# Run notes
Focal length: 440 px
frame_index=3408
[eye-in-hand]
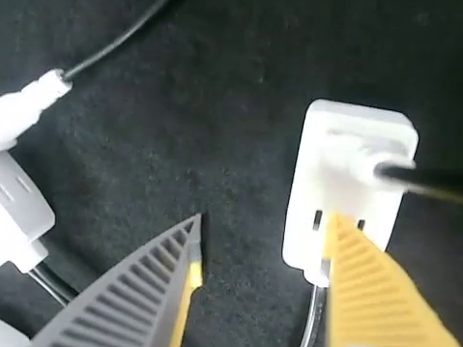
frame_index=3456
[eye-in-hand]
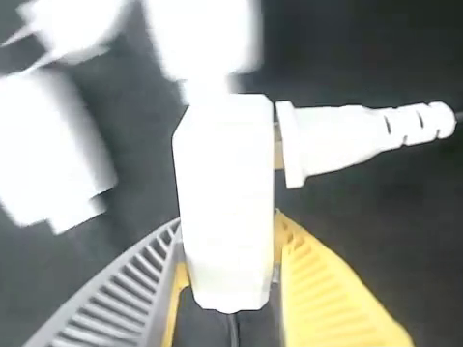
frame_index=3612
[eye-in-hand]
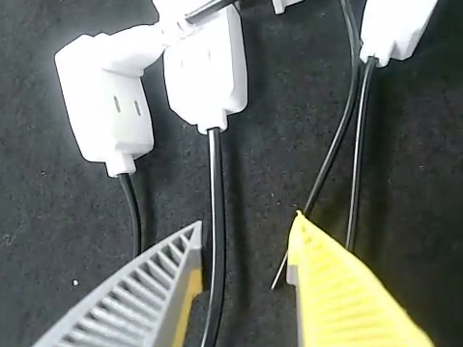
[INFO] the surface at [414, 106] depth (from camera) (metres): 0.153
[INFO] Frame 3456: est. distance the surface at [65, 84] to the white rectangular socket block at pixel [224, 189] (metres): 0.102
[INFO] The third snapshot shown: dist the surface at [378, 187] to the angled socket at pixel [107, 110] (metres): 0.109
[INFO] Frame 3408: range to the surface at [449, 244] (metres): 0.139
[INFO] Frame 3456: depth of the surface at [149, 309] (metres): 0.091
